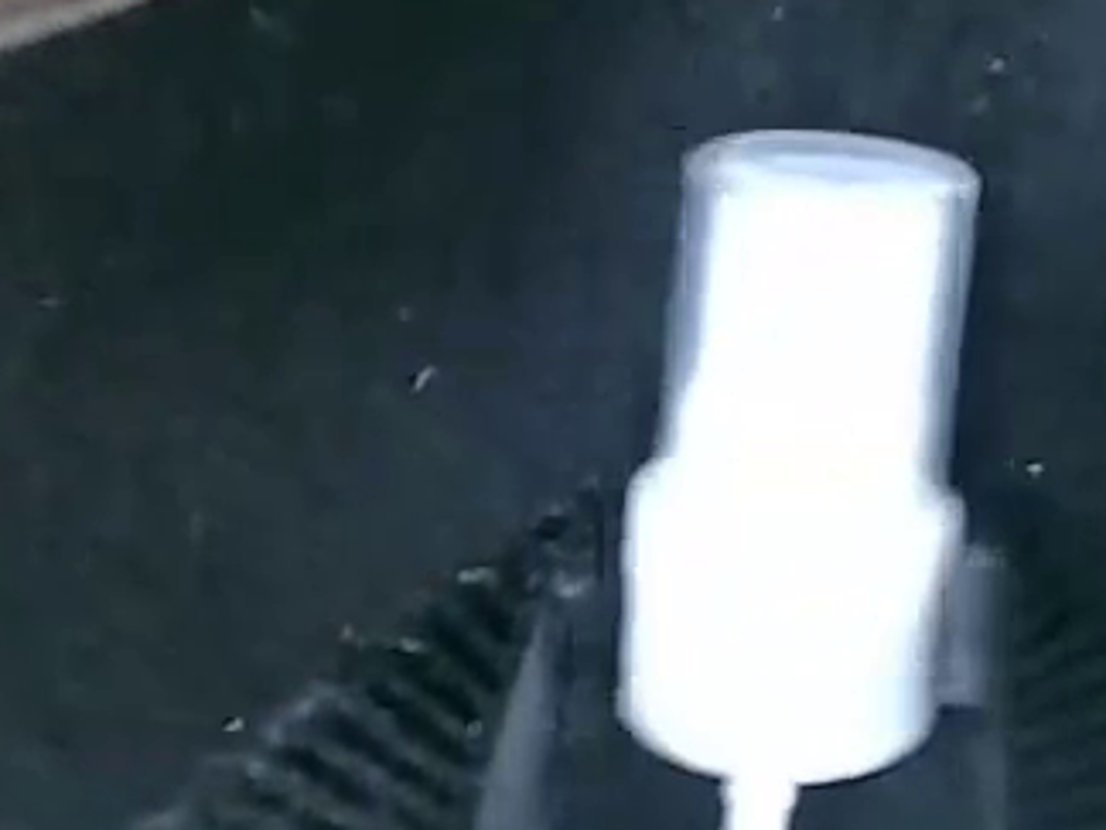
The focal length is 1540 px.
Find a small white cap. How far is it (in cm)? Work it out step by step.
Position in the image: (790, 517)
Edge pixels: (765, 778), (836, 137)
Size in pixels = √((836 − 765)² + (778 − 137)²) = 645 px
Actual size ≈ 4.8 cm
Depth = focal length × actual size / size in pixels = 1540 × 4.8 / 645 = 11.5 cm
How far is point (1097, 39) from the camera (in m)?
0.107
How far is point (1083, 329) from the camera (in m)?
0.115
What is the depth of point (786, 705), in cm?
11.4
